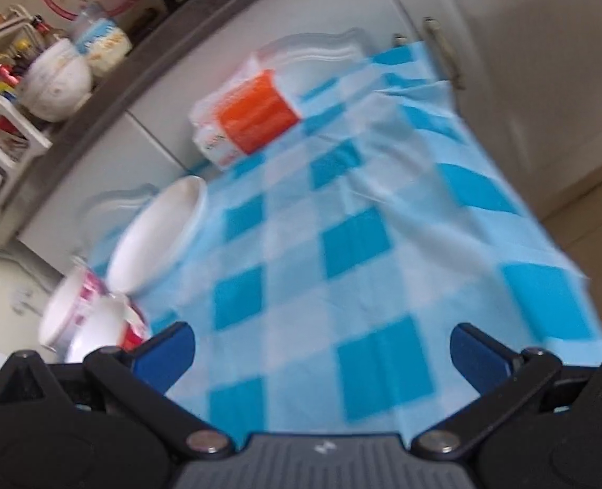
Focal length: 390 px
- range to pixel (579, 205): 73.5 centimeters
- depth to pixel (35, 97): 46.4 centimeters
- pixel (342, 159) ↔ pixel (6, 300) distance: 73.9 centimeters
- pixel (23, 144) range from camera: 52.0 centimeters
- pixel (100, 308) camera range: 36.8 centimeters
- pixel (365, 184) distance to camera: 32.5 centimeters
- less depth (pixel (342, 159) vs pixel (6, 300)): Pixel (342, 159)
